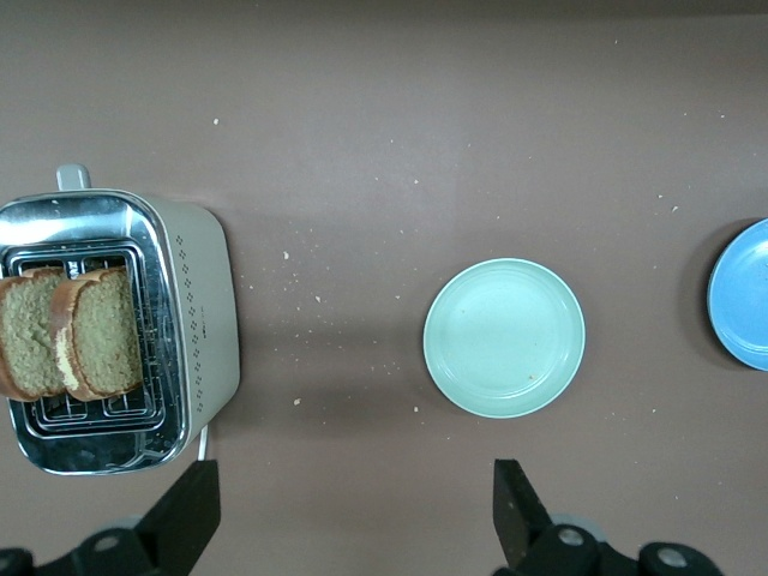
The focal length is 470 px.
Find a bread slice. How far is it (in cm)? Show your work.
Position in the image: (94, 335)
Edge pixels: (85, 274), (104, 397)
Apparent span = sqrt((104 - 85)**2 + (397 - 274)**2) = 124 px
Actual span ~ 10.0 cm
Depth = focal length * actual span / apparent span = 470 * 10.0 / 124 = 37.9 cm
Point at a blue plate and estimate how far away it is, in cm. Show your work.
Position in the image: (737, 299)
Edge pixels: (738, 237), (738, 358)
Apparent span = 358 - 237 = 121 px
Actual span ~ 15.1 cm
Depth = focal length * actual span / apparent span = 470 * 15.1 / 121 = 58.7 cm
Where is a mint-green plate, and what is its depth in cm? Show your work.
Position in the image: (505, 323)
Edge pixels: (424, 337), (585, 337)
Apparent span = 585 - 424 = 161 px
Actual span ~ 19.9 cm
Depth = focal length * actual span / apparent span = 470 * 19.9 / 161 = 58.1 cm
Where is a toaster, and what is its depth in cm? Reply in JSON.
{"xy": [81, 228], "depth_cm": 37.9}
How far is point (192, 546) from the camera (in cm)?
13.0
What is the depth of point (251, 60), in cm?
54.0
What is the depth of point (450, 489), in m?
0.609
